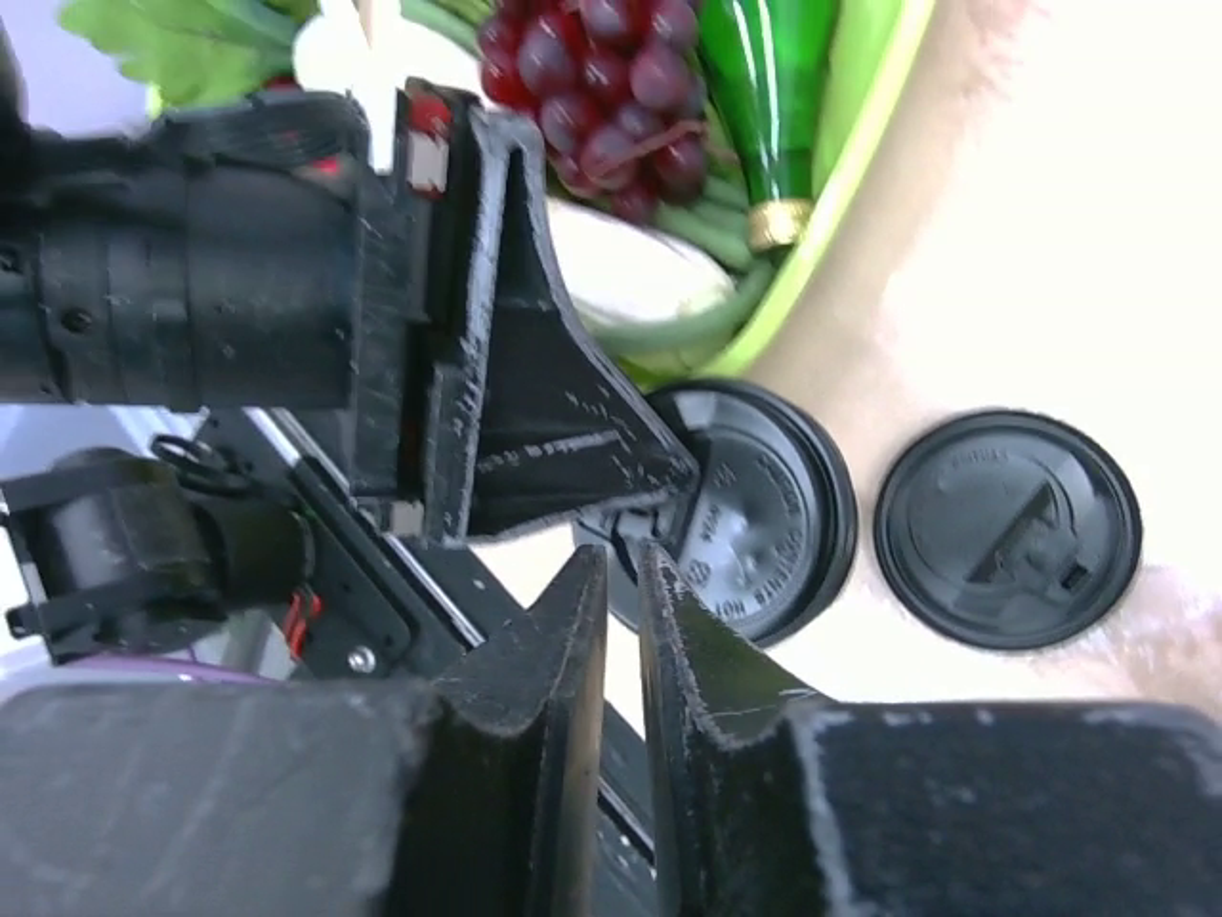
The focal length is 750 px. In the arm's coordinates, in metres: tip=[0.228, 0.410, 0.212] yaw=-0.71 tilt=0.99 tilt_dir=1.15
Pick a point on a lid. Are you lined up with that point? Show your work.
Lid: at (1007, 520)
Where the gripper would land if lowered vertically: (729, 544)
Offset right in the picture ≈ 0.081 m
Offset up in the picture ≈ 0.007 m
Picture right, in the arm's axes = (cos(yaw), sin(yaw)) = (cos(-0.71), sin(-0.71)) = (0.758, -0.652)
Picture up, in the arm's axes = (-sin(yaw), cos(yaw)) = (0.652, 0.758)
Move = offset right * picture right + offset up * picture up = 0.081 * (0.758, -0.652) + 0.007 * (0.652, 0.758) = (0.066, -0.048) m
New position = tip + move = (0.228, 0.410) + (0.066, -0.048) = (0.294, 0.362) m
Length of the move = sqrt(0.066^2 + (-0.048)^2) = 0.082 m
Lined up (within 0.02 m)? 0.082 >= 0.02, so no
